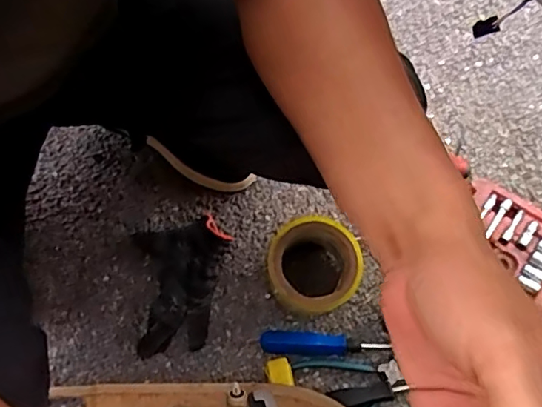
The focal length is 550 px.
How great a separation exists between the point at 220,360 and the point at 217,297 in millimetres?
79

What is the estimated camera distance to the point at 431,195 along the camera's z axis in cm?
27.9

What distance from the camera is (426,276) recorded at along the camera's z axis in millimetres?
256

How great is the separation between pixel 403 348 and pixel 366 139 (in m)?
0.113

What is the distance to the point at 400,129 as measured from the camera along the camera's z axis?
304 millimetres

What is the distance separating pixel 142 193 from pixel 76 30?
448mm

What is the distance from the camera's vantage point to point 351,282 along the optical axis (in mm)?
606

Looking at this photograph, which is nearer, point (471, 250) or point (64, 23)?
point (471, 250)

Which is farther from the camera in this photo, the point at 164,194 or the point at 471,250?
the point at 164,194

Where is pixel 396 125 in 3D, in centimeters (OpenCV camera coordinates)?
(6.9, -4.3, 30.6)

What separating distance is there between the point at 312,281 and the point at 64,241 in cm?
34.1

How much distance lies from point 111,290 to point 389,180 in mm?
513

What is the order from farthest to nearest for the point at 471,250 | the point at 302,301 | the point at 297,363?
the point at 297,363, the point at 302,301, the point at 471,250

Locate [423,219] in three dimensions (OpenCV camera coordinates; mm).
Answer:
(76, 8, 276)

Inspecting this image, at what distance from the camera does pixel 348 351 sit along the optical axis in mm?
662

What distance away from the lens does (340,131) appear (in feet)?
1.049

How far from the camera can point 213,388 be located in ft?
2.018

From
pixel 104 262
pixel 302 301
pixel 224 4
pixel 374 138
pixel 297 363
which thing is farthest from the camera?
pixel 104 262

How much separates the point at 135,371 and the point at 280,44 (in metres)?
0.465

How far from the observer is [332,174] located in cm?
32.2

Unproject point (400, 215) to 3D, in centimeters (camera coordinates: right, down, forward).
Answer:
(6.7, 0.6, 28.6)

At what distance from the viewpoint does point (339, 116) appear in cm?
32.3

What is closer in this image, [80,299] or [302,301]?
[302,301]
